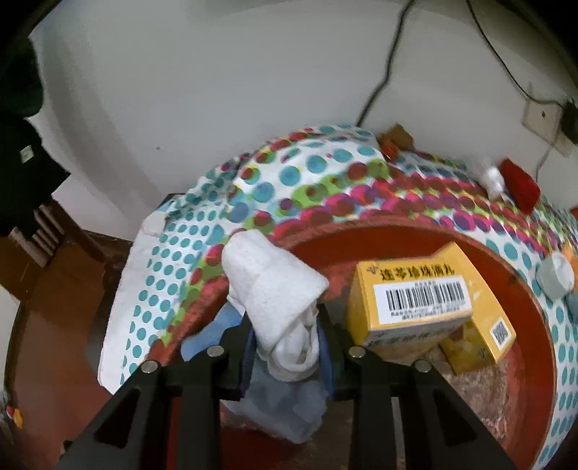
How far is the spot at pixel <446, 123> from the spot at pixel <302, 353>?
a) 181 centimeters
b) 63 centimeters
c) 107 centimeters
d) 37 centimeters
=> d
Judging by depth only, is the spot at pixel <448, 116> nearer to the viewer than the spot at pixel <265, 337>?
a) No
b) Yes
=> a
The spot at pixel <448, 116> to the spot at pixel <121, 333>, how far?
a) 68 centimeters
b) 22 centimeters
c) 122 centimeters
d) 38 centimeters
=> a
Compute the norm of the vector from the spot at pixel <110, 195> to the spot at pixel <155, 238>.
a) 50 centimeters
b) 200 centimeters
c) 101 centimeters
d) 400 centimeters
=> a
Which has the larger distance to the camera, the spot at pixel <110, 195> or the spot at pixel <121, 333>?
a) the spot at pixel <121, 333>
b) the spot at pixel <110, 195>
=> b
Of the spot at pixel <302, 353> and the spot at pixel <446, 123>, which lies nearer to the camera?
a) the spot at pixel <446, 123>
b) the spot at pixel <302, 353>
=> b
Check whether the distance from the camera to the spot at pixel <155, 238> exceeds 24 centimeters.
a) Yes
b) No
=> a
